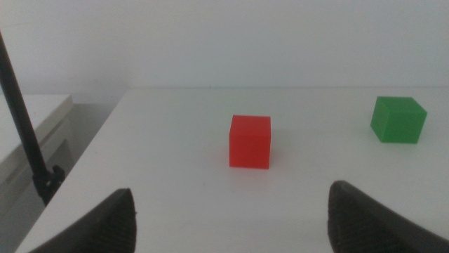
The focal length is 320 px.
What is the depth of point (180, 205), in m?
0.361
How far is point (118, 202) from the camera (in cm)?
10.3
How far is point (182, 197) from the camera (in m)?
0.372
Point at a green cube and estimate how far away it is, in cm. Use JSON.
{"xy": [398, 120], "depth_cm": 45.3}
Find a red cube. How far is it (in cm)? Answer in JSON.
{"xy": [250, 141], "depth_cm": 40.2}
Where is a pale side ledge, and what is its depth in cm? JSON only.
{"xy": [35, 112], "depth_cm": 57.7}
